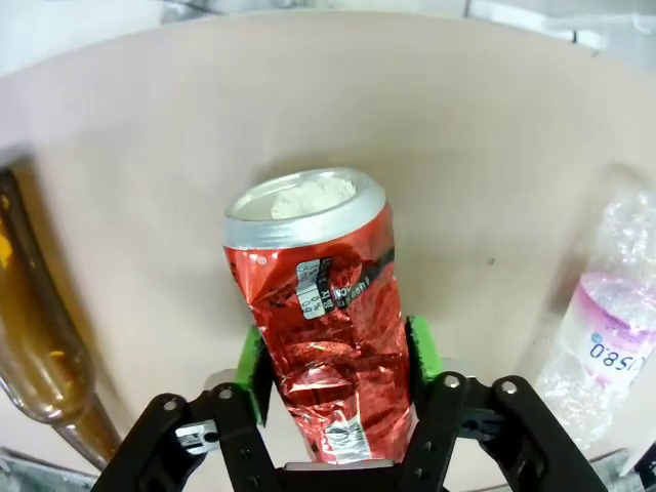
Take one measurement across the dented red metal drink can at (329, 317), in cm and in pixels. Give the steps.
Real size ≈ 4.6 cm
Endpoints: (258, 326), (399, 310)
Size in pixels = sqrt((399 - 258)^2 + (326 - 310)^2) = 142 px
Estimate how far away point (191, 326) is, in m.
0.159
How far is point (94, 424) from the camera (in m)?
0.156
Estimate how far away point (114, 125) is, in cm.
11.9
